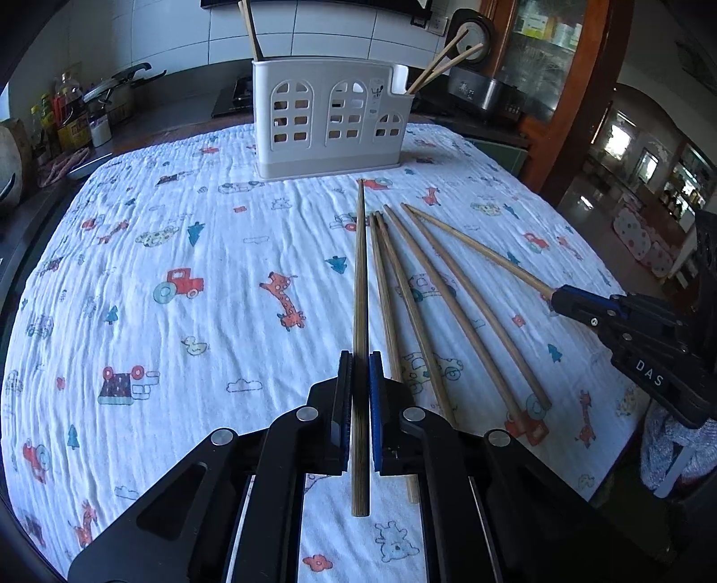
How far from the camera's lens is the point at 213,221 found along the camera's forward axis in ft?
0.769

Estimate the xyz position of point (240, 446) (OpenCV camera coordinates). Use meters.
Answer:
(-0.033, 0.043, 0.062)

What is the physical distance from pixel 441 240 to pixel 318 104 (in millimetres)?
192

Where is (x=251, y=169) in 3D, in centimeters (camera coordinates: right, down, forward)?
(-14.1, -15.3, 31.0)

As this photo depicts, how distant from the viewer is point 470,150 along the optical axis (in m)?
0.483

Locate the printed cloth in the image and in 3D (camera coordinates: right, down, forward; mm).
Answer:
(179, 224), at (-182, -65, 228)

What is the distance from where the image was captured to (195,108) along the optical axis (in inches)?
22.64

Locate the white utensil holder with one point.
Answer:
(330, 121)

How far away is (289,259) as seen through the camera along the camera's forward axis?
0.710 feet

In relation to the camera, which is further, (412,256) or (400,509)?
(412,256)

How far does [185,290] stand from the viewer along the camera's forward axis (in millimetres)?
182

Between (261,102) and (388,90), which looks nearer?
(261,102)

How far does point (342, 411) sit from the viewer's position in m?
0.076

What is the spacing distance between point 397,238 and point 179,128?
559 mm

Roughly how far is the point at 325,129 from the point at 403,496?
0.335 meters

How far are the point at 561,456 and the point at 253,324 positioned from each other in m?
0.242

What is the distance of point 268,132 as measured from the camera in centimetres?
25.0

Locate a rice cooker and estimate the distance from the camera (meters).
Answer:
[475, 90], 0.778 meters

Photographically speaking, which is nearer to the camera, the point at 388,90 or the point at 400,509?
the point at 400,509

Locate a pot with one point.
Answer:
(121, 90)

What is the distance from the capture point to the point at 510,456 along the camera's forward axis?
0.171 ft

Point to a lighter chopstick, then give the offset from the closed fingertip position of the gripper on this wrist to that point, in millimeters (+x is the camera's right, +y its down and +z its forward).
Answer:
[494, 255], offset (130, -69, 117)
